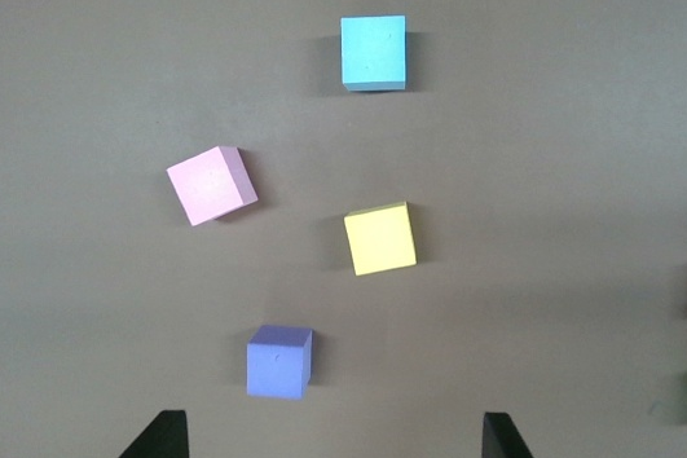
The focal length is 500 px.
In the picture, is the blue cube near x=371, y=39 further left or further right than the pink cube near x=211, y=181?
Right
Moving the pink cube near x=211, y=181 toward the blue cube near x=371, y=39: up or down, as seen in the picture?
Up
